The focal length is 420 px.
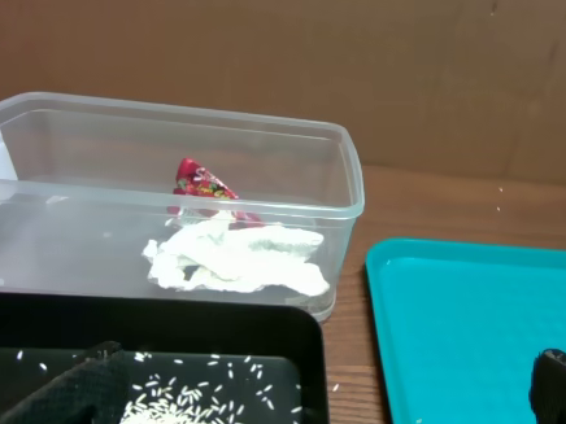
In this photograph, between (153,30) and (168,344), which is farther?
(153,30)

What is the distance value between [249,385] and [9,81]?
537 millimetres

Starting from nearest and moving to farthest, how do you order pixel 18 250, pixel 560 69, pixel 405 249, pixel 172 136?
1. pixel 18 250
2. pixel 405 249
3. pixel 172 136
4. pixel 560 69

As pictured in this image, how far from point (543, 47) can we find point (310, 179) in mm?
362

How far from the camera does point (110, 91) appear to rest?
58.7 cm

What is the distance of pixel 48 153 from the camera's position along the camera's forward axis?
1.488 feet

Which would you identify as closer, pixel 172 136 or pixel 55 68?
pixel 172 136

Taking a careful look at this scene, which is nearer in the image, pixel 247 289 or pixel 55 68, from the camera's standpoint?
pixel 247 289

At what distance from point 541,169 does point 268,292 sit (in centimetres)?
50.3

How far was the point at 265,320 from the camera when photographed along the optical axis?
0.288m

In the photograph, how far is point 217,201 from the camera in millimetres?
278

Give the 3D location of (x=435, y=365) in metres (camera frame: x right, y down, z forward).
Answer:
(0.113, 0.113, 0.299)

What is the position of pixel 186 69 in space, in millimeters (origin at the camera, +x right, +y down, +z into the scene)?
(-123, -184, 563)

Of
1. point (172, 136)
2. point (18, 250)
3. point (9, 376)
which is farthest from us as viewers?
point (172, 136)

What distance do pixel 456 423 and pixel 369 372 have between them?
0.214 feet

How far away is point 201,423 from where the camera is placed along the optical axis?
253 mm

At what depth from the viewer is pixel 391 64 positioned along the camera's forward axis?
0.539m

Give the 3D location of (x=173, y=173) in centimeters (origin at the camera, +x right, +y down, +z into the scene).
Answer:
(-11.5, -4.1, 46.5)

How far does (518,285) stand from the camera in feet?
1.261

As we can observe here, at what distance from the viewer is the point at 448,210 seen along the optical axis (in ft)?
1.670

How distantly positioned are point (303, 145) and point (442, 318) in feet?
0.709

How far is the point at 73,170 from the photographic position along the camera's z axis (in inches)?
18.39

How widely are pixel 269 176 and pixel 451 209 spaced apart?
0.769 ft
